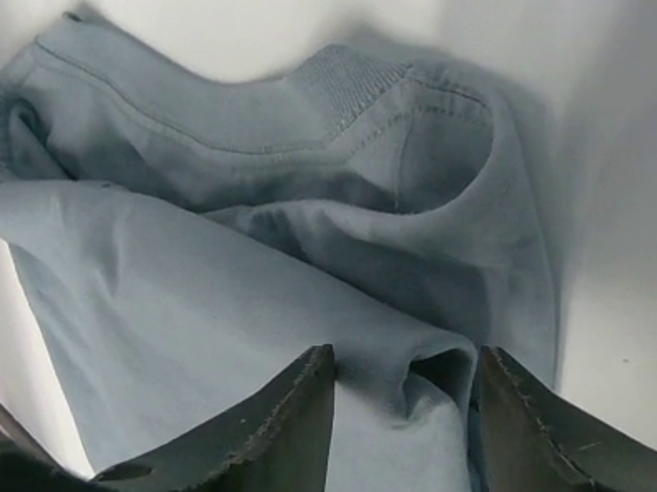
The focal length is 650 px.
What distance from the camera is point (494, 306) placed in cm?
17.7

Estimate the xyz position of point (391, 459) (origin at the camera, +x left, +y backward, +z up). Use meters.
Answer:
(-0.018, -0.189, -0.064)

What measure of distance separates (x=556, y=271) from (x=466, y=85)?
0.185ft

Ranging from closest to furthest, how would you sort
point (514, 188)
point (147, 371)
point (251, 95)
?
point (514, 188) → point (251, 95) → point (147, 371)

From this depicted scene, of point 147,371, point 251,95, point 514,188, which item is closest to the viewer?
point 514,188

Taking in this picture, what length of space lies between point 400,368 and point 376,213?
0.047 meters

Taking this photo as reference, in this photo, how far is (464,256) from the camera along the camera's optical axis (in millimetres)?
174

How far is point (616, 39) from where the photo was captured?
0.468ft

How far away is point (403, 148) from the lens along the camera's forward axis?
18.1 cm

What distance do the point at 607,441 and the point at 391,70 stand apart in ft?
0.389

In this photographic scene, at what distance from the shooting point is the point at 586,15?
145mm

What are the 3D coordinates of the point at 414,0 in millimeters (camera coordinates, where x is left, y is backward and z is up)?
(-23, -173, 65)

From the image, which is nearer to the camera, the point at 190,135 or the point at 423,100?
the point at 423,100

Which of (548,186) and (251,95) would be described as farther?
(251,95)

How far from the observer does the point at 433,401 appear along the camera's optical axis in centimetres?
17.0

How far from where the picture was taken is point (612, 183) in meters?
0.155

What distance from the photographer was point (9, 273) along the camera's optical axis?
440 mm

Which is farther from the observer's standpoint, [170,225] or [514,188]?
[170,225]

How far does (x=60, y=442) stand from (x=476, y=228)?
1.455 feet

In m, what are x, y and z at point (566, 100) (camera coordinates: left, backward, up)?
(-0.058, -0.155, 0.035)

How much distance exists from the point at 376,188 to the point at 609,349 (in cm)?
8.1

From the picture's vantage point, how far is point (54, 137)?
313 mm

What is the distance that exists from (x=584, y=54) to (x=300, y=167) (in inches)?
3.87
